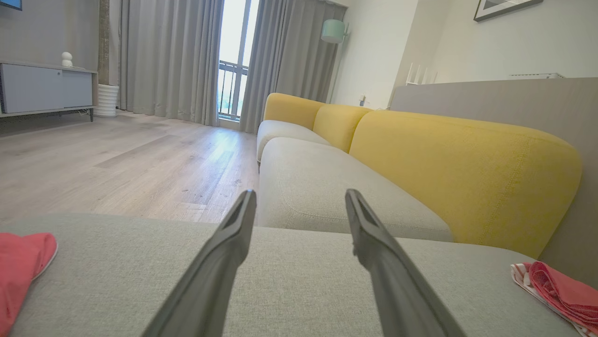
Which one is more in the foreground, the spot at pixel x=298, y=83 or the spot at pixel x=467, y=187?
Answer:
the spot at pixel x=467, y=187
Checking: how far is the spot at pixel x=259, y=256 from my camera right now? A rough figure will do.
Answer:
31 centimetres
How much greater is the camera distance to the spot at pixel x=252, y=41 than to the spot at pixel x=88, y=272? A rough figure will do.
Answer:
296 centimetres
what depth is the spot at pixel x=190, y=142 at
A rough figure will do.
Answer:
225 centimetres
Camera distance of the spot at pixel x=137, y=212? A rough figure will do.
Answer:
97 centimetres
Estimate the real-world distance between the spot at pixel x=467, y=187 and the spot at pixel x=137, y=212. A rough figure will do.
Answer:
127 centimetres
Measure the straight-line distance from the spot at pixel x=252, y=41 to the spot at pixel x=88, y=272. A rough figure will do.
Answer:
361 centimetres
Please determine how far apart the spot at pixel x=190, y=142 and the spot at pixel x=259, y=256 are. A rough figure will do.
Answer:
224 centimetres
